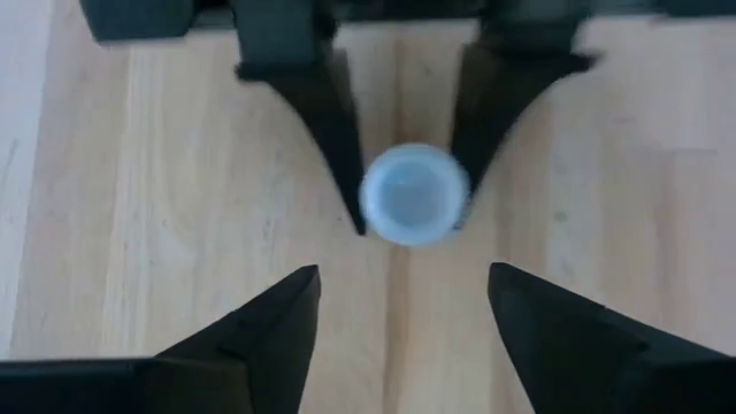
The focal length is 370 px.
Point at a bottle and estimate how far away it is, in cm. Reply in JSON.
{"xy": [415, 192], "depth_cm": 11.8}
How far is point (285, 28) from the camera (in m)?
0.103
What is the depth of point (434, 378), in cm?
16.7
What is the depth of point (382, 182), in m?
0.117
